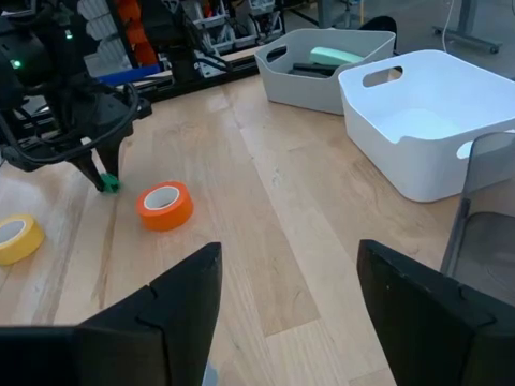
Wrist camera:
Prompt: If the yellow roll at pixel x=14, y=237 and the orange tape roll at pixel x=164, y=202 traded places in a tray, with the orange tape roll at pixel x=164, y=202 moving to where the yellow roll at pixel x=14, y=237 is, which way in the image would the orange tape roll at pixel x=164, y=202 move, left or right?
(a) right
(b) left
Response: b

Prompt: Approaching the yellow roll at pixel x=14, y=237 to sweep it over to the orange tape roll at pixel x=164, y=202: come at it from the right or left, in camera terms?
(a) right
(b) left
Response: b

